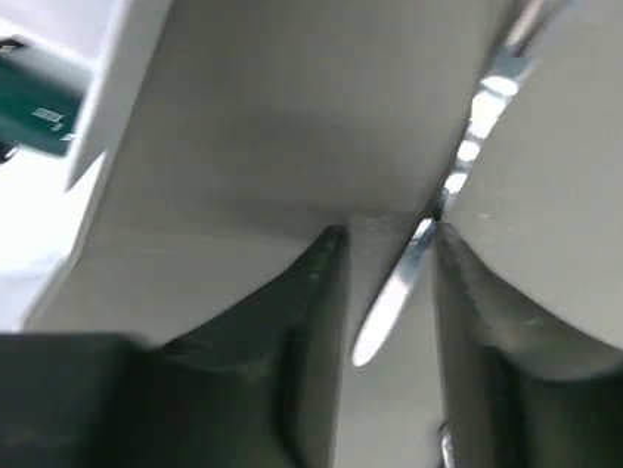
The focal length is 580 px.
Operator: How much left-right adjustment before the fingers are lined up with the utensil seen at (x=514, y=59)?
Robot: Right 1.1 inches.
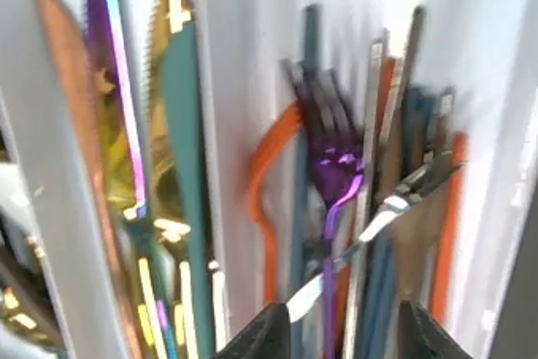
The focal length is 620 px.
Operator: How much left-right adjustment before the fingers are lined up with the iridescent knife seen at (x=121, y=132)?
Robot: Left 3.5 inches.
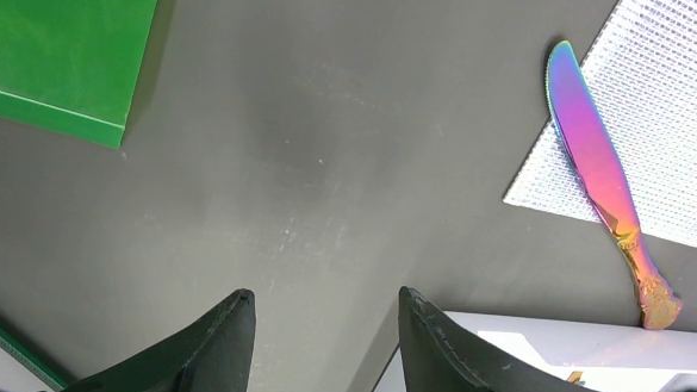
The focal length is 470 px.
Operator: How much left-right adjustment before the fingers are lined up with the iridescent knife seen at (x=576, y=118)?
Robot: Right 3.9 inches.
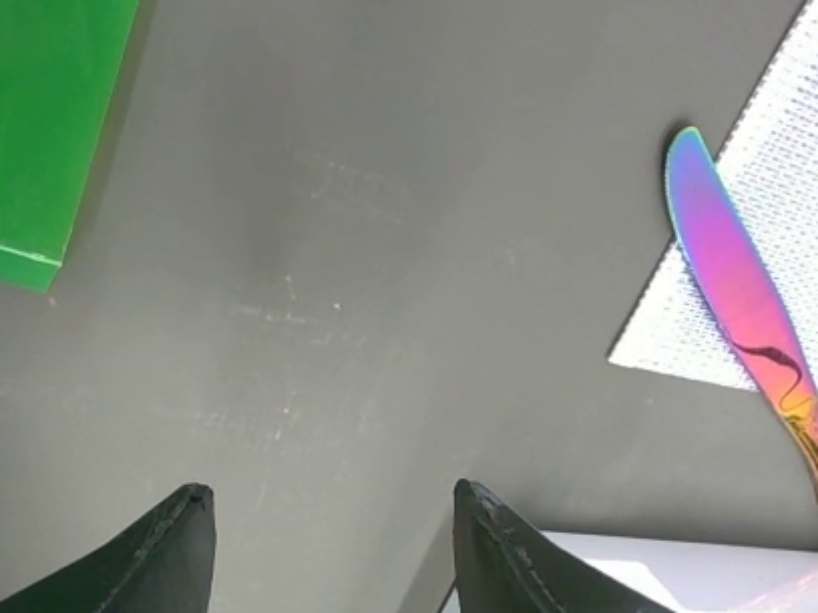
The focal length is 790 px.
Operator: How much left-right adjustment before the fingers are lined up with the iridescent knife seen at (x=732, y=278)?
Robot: Right 4.4 inches.
